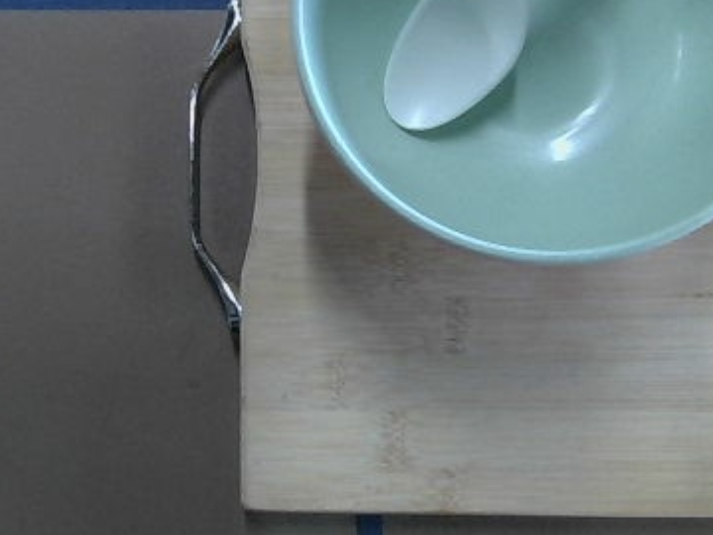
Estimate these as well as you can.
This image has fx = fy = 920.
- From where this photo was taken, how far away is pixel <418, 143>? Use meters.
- Approx. 0.285 m
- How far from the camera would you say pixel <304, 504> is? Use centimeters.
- Approx. 30.8 cm
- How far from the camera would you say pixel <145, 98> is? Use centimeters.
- Approx. 32.2 cm
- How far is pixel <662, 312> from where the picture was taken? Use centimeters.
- Approx. 31.2 cm
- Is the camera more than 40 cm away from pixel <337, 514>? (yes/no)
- No
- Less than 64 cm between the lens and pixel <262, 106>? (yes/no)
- Yes
